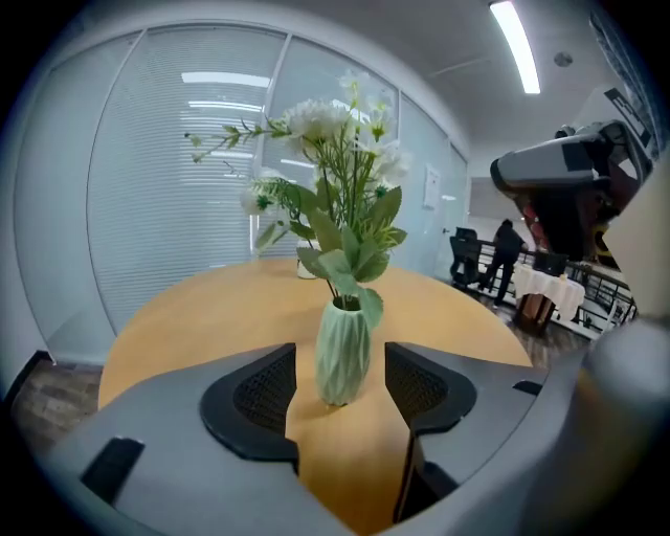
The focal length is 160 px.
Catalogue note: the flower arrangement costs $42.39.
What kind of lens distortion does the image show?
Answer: Fisheye, with curved lines and dark corners
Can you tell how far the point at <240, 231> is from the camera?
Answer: Roughly 0.764 m from the viewpoint.
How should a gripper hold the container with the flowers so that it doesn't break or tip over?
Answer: Gently, around its body, kept upright
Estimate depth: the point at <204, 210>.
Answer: Estimated at 0.636 m.
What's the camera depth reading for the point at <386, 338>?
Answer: It's about 0.266 m away.
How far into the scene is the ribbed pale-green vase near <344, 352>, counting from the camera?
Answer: Close to 0.117 m.
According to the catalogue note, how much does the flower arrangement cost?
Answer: The flower arrangement costs $42.39.
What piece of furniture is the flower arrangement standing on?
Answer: A wooden table
